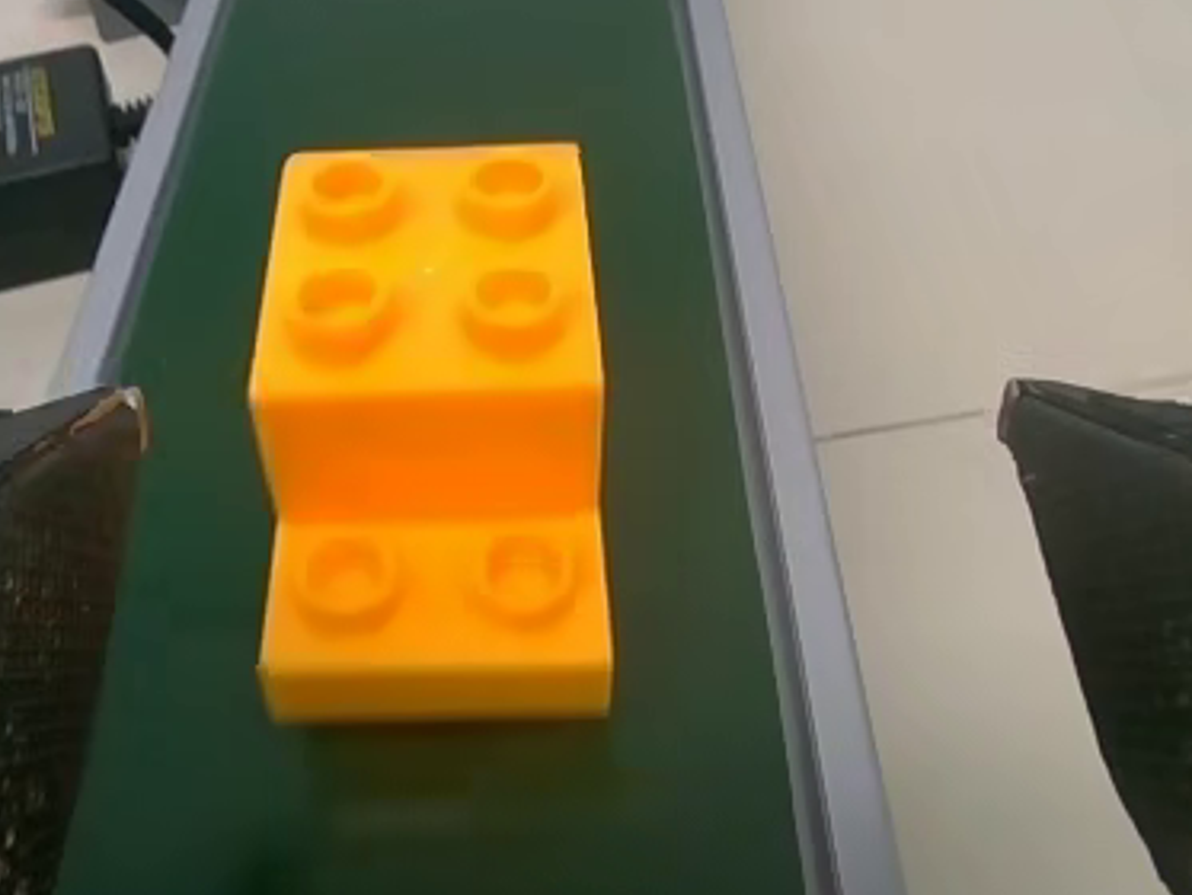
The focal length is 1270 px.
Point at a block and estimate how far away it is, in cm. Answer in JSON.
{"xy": [426, 346], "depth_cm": 11.7}
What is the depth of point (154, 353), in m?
0.168
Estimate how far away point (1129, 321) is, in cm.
25.8
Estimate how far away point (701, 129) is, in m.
0.195
